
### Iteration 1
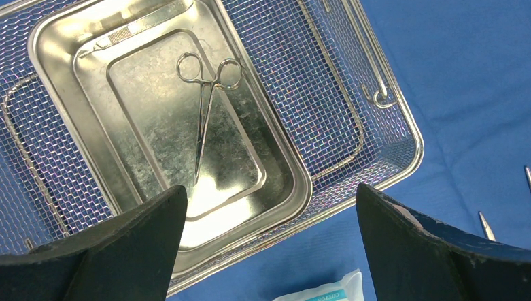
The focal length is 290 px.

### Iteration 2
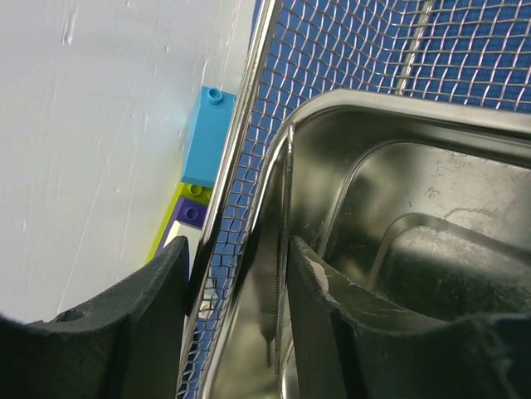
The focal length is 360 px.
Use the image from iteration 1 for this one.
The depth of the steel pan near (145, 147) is 0.286m.
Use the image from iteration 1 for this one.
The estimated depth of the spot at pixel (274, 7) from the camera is 0.297m.
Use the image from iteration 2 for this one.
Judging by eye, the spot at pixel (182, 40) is 0.226m from the camera.
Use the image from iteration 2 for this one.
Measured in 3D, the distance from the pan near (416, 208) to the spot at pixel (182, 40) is 0.176m.
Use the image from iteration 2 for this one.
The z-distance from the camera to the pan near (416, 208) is 0.137m.
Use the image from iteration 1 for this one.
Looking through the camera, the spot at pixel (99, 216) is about 0.286m away.
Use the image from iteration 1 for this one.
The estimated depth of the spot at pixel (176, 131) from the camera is 0.287m.
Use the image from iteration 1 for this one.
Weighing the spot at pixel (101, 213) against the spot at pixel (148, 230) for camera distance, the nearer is the spot at pixel (148, 230).
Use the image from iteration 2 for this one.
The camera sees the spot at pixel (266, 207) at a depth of 0.137m.
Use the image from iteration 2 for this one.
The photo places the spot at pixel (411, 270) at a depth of 0.136m.
